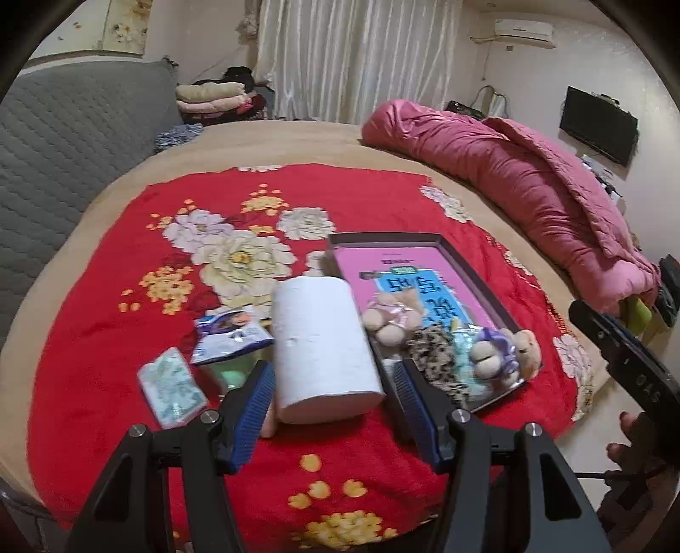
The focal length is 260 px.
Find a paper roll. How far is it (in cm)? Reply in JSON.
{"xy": [327, 375], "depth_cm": 19.0}
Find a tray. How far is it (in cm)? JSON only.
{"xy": [357, 256], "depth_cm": 40.5}
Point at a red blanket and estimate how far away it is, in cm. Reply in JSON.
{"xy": [166, 263], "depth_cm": 35.6}
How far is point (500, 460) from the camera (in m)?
0.060
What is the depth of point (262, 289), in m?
0.344
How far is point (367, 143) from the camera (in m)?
1.078
